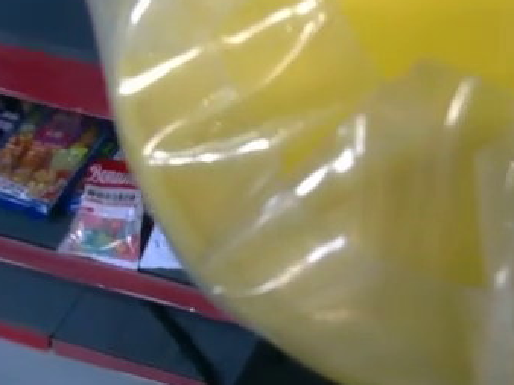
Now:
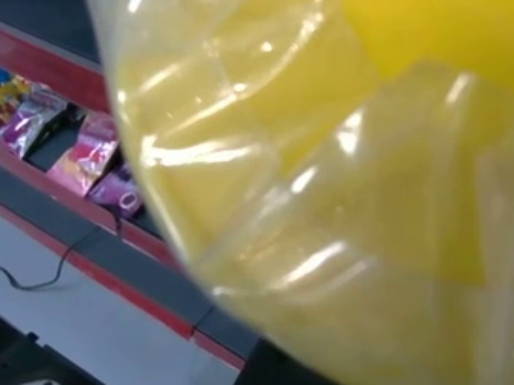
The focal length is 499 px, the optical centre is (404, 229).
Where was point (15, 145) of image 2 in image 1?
out of view
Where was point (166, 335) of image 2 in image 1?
[18, 355]
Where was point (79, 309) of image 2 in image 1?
out of view
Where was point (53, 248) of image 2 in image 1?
out of view
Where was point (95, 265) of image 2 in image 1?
out of view
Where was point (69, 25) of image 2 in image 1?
out of view
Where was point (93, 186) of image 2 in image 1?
out of view
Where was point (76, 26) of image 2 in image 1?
out of view
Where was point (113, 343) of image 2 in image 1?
out of view
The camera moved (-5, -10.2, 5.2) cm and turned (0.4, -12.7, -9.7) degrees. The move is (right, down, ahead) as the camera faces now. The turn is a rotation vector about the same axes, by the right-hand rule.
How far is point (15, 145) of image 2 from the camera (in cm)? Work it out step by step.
In image 1: out of view, so can't triangulate
Depth ≈ 95.1 cm
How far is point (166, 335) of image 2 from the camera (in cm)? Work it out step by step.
In image 1: (18, 355)
Lens distortion: small
Corrected for the turn = (18, 355) rotated by (-0.4, 12.7, 9.7) degrees = (157, 292)
Shift in y = 292 − 335 = -43 px
Pixels from centre = 292 − 229 = 63 px
Depth = (focal length × move down − pixels from centre × move ahead) / shift = (499 × (-10.2) − 63 × 5.2) / (-43) = (-5089.8 − 327.6) / (-43) = -5417.4 / (-43) = 126.0 cm
